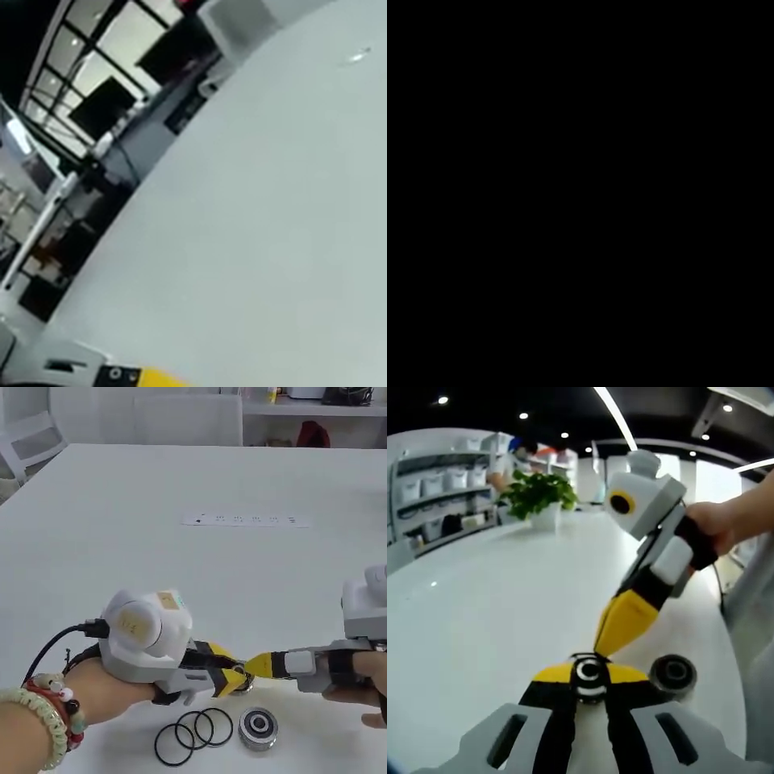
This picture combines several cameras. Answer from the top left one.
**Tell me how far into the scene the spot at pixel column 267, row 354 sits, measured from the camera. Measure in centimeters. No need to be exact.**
17

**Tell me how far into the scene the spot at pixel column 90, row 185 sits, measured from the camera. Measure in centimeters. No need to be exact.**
84

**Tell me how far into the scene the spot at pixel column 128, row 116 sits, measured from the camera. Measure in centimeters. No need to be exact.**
284

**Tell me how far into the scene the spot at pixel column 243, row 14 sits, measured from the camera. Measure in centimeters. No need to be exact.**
156

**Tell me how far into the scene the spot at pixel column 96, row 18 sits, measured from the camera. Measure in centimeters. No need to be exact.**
357

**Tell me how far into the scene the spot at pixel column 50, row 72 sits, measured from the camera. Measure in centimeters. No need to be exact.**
443

